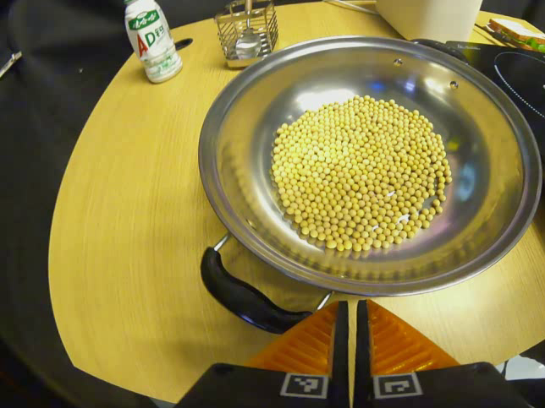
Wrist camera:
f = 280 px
Please identify which of the surface at 397,58 and the surface at 402,248 is nearest the camera.
The surface at 402,248
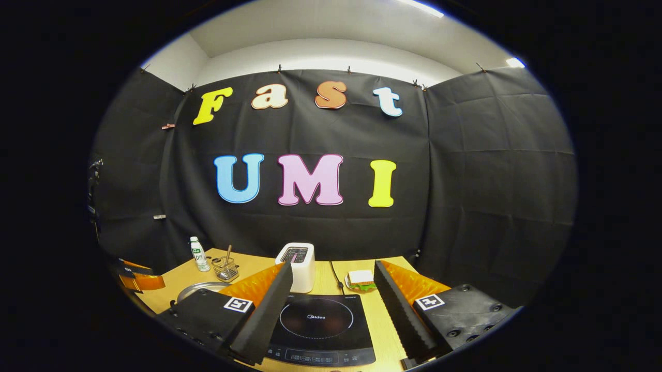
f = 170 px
Please identify which of the surface at 320,307 and the surface at 436,196 is nearest the camera.
The surface at 320,307
